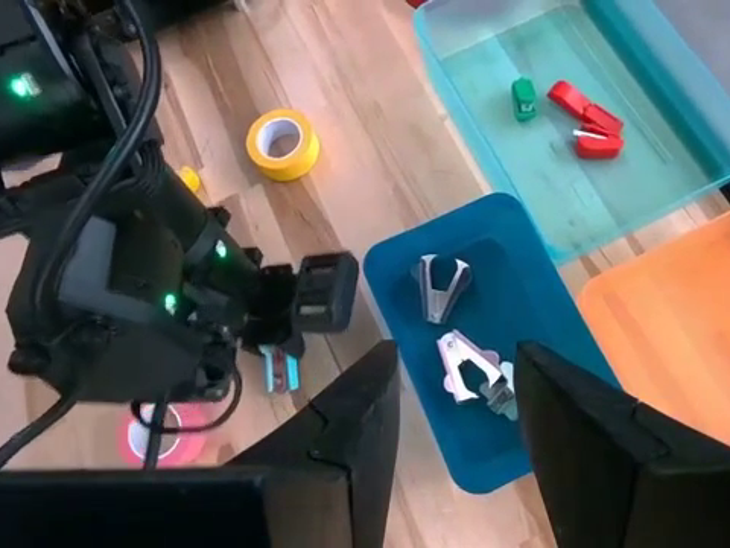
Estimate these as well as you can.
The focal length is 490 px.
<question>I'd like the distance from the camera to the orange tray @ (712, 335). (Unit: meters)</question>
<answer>I'd say 0.365 meters.</answer>
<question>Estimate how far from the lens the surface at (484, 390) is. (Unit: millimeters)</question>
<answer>Its depth is about 374 millimeters.</answer>
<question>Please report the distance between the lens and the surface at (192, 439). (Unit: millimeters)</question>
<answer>399 millimeters from the camera.</answer>
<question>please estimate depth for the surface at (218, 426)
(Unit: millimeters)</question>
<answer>The surface at (218, 426) sits about 416 millimeters away.</answer>
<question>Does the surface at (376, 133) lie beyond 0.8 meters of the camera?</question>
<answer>No.</answer>
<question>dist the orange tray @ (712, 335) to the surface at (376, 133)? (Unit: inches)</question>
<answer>Estimated: 13.4 inches.</answer>
